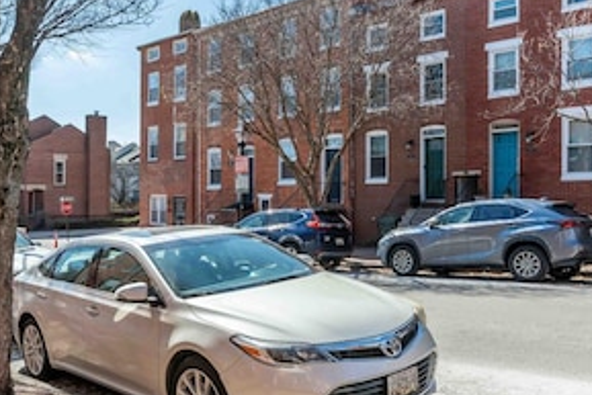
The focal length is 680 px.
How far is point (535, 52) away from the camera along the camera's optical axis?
2263cm

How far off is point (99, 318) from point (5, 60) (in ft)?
7.17

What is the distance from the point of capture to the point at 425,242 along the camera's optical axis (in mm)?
15307

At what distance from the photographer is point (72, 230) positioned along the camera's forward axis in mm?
44290

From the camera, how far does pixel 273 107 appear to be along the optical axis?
23.1 m

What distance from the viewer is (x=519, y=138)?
23097mm

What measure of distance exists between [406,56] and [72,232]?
2694 centimetres

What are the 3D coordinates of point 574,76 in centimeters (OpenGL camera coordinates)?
(782, 342, -2073)

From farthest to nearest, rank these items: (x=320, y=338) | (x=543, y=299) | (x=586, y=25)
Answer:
(x=586, y=25)
(x=543, y=299)
(x=320, y=338)

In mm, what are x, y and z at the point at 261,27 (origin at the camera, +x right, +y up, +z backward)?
(-1181, 5435, -22120)

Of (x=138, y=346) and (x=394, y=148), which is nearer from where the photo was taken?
(x=138, y=346)

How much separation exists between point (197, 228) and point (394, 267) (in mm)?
9955

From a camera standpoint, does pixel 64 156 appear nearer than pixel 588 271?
No

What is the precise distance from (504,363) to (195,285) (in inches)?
137

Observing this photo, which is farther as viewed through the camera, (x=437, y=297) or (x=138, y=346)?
(x=437, y=297)

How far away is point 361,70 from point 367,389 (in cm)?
1877

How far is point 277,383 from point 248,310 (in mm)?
661

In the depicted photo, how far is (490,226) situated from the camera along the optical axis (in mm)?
14403

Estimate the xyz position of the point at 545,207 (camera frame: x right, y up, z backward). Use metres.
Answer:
(4.79, -0.22, -14.02)

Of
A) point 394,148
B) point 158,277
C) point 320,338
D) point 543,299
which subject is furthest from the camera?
point 394,148

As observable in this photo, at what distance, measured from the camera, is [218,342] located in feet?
14.6

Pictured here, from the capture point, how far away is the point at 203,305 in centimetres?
477

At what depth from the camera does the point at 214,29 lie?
23792mm
